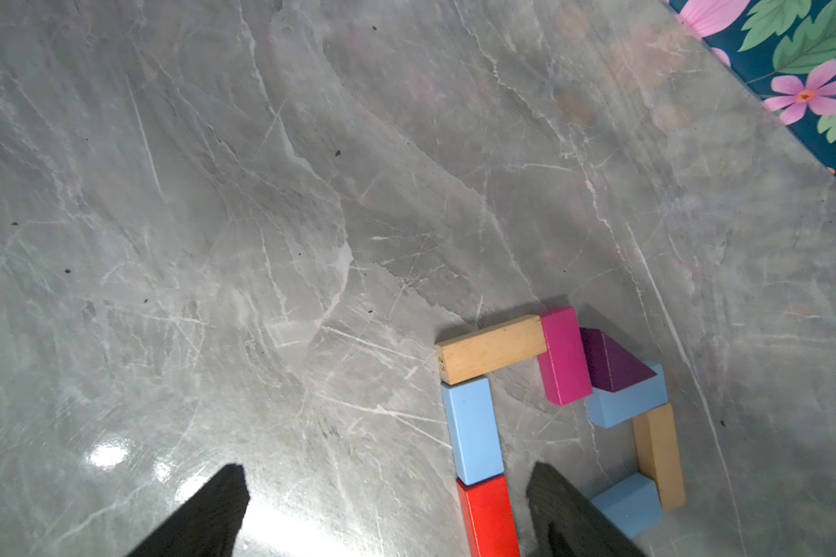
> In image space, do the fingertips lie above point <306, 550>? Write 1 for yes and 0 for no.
1.
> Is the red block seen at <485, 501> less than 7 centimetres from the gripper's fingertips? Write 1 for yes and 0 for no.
0
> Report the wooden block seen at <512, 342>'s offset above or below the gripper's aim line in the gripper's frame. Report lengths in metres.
The TCP, moving up or down in the gripper frame to center on the wooden block seen at <512, 342>, needs to go 0.041 metres down.
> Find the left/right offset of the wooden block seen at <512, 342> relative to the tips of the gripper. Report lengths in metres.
That's 0.079 metres to the right.
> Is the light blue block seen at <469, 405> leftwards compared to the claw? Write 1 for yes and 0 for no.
0
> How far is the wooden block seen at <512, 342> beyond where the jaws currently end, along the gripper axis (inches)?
4.9 inches from the fingertips.
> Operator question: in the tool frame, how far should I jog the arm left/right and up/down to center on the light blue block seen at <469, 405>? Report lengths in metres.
It's 0.048 metres to the right and 0.070 metres down in the gripper's frame.
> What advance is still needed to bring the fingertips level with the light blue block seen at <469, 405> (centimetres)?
9.8 centimetres or so.
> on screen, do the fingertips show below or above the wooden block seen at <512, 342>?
In the image, the fingertips are below the wooden block seen at <512, 342>.
